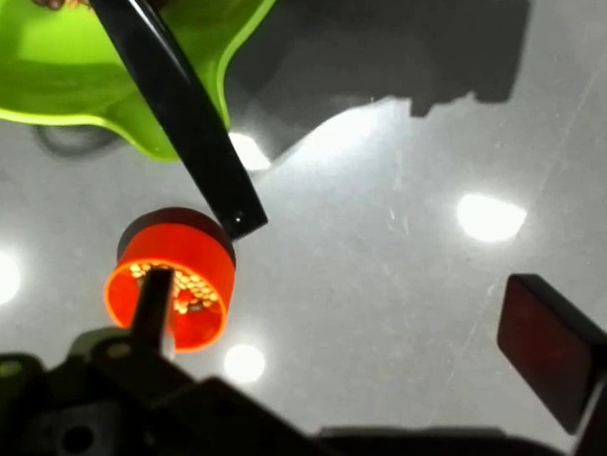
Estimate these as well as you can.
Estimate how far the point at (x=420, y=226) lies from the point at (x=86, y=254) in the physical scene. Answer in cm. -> 18.1
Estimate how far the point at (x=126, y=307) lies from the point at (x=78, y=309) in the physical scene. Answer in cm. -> 5.0
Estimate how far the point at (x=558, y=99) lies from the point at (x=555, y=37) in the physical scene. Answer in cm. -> 2.9
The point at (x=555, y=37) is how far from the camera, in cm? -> 29.0
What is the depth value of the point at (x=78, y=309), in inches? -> 13.5
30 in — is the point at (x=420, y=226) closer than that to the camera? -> yes
